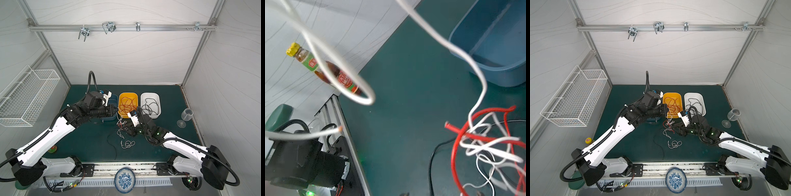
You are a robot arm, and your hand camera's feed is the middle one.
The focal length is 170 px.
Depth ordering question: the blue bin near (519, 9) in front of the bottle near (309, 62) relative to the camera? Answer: yes
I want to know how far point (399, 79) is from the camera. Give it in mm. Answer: Relative to the camera, point (399, 79) sits at a depth of 480mm.
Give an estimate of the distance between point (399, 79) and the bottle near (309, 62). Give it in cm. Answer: As the crow flies, point (399, 79) to the bottle near (309, 62) is 22.2cm.
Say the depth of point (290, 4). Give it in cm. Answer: From the viewpoint of this photo, point (290, 4) is 55.7cm away.
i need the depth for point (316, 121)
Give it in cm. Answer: The depth of point (316, 121) is 68.6cm.
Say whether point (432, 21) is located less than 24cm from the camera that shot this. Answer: no
